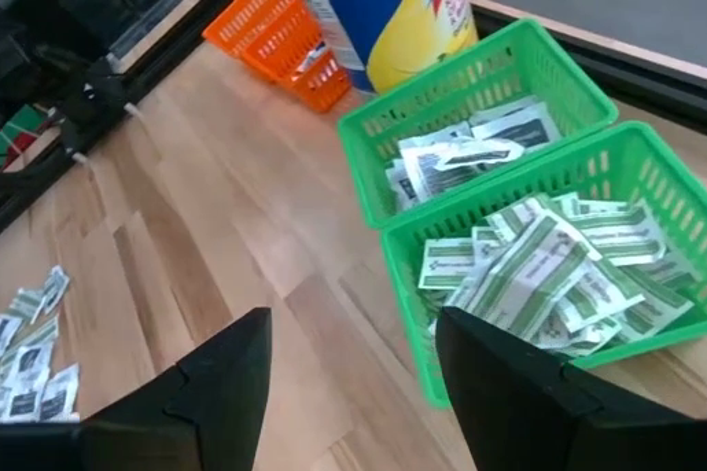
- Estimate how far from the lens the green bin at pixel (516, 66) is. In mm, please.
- about 323 millimeters
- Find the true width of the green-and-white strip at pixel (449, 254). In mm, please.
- about 29 millimeters
